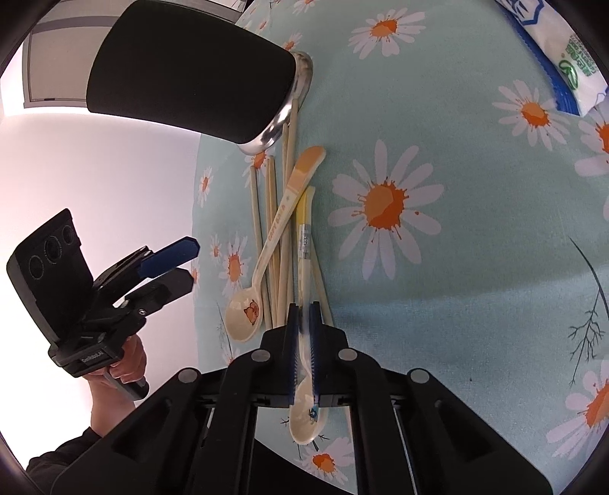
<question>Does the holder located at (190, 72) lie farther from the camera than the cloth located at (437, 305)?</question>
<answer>yes</answer>
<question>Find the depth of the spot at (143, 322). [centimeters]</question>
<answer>12.3</answer>
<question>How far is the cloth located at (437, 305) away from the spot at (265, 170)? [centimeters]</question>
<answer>16.5</answer>
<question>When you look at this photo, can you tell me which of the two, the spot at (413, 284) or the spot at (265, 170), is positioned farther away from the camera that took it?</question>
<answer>spot at (265, 170)</answer>
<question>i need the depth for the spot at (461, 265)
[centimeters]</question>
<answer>7.8</answer>
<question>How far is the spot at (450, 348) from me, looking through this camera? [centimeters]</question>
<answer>7.8</answer>
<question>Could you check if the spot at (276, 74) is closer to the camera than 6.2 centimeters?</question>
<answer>no</answer>
